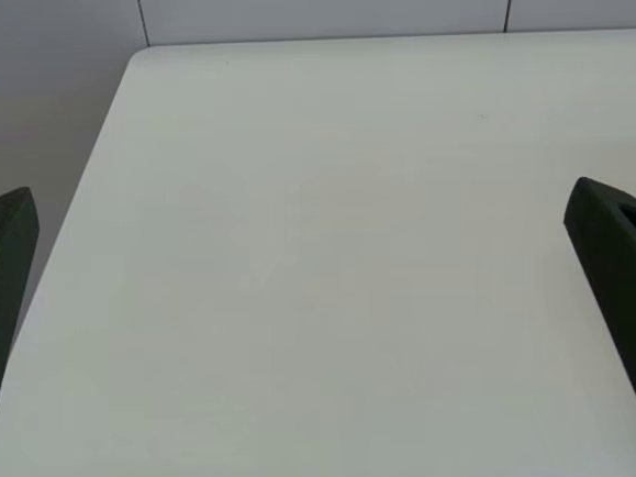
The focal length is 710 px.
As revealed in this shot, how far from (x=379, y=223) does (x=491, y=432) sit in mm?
197

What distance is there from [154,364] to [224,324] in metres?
0.058

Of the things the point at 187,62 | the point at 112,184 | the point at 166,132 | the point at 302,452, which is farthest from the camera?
the point at 187,62

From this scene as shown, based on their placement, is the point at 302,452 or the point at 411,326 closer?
the point at 302,452

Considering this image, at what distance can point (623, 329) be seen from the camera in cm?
11.2

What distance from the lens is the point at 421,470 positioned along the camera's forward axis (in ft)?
1.424

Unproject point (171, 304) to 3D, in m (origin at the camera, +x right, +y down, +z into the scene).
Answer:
(-0.111, 0.050, 0.527)

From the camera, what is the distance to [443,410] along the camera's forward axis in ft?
1.518

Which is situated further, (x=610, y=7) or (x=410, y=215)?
(x=610, y=7)

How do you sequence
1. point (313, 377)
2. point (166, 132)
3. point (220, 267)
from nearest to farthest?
1. point (313, 377)
2. point (220, 267)
3. point (166, 132)

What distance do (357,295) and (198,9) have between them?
0.413 meters

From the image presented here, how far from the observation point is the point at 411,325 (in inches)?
20.11

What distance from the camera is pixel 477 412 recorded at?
461mm

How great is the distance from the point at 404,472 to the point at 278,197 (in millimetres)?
264

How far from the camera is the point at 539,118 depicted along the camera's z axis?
2.243ft

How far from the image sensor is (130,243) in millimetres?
574

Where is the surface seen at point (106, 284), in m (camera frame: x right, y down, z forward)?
(-0.167, 0.036, 0.543)

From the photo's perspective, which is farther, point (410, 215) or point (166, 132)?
point (166, 132)

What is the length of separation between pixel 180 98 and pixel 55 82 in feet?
0.739

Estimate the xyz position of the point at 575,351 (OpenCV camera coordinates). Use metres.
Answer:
(0.172, 0.076, 0.495)

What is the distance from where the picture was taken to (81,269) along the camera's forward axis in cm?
55.2

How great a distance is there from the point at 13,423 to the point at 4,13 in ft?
1.722

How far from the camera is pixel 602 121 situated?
0.676 meters
